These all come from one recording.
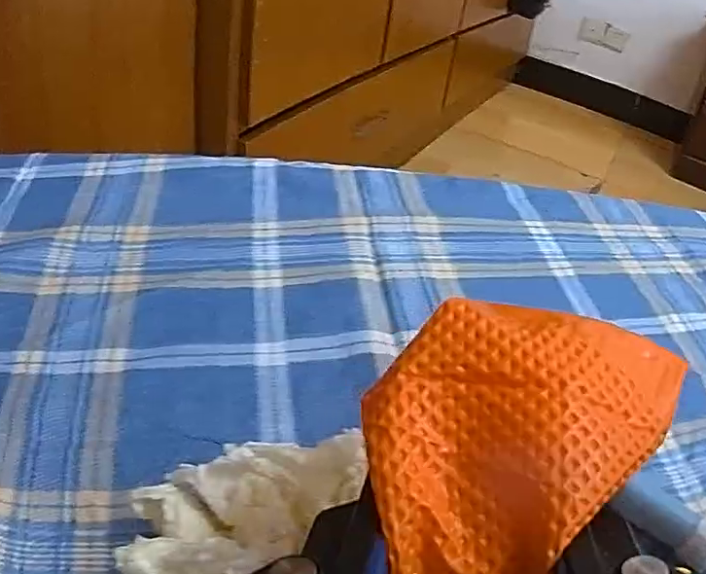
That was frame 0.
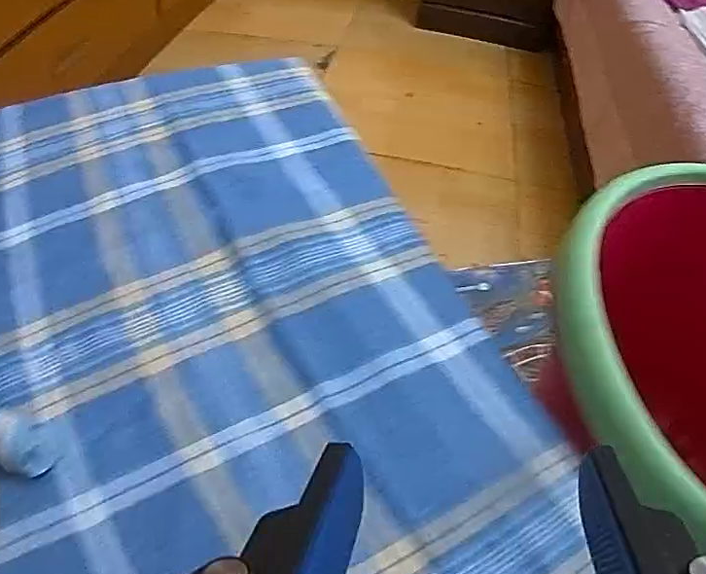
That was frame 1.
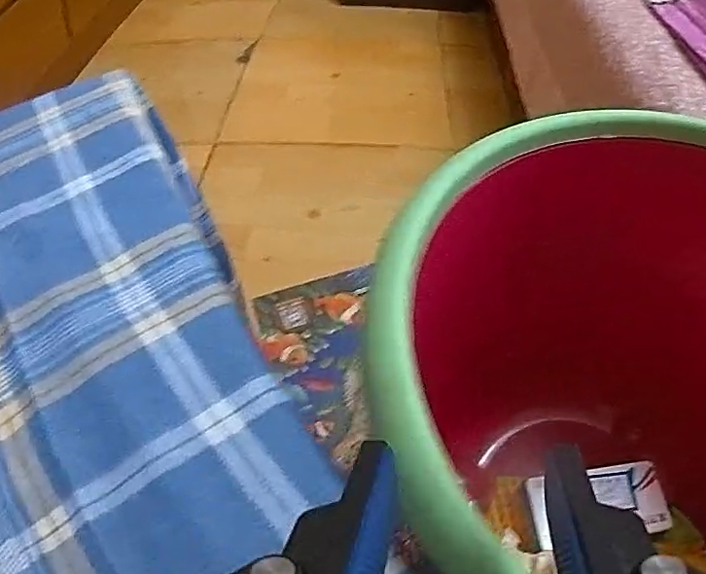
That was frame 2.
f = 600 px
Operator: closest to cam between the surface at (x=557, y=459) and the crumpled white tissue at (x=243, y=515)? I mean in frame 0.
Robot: surface at (x=557, y=459)
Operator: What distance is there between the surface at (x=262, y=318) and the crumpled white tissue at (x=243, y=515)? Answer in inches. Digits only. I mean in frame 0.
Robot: 5
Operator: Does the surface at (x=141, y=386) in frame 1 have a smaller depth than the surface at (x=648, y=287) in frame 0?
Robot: yes
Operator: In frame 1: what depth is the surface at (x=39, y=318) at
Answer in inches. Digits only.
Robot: 9
